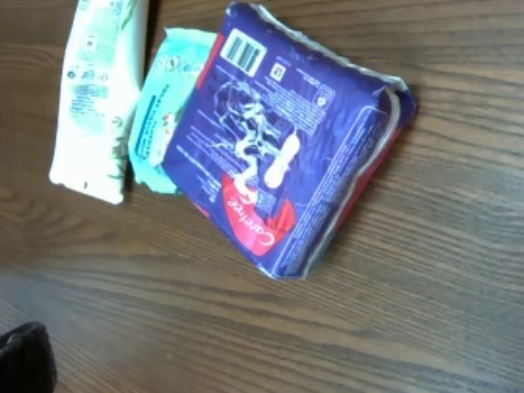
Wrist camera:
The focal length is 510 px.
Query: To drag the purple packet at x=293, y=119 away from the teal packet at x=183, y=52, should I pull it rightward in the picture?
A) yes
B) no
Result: A
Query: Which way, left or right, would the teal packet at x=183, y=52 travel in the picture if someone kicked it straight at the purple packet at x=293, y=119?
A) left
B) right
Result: B
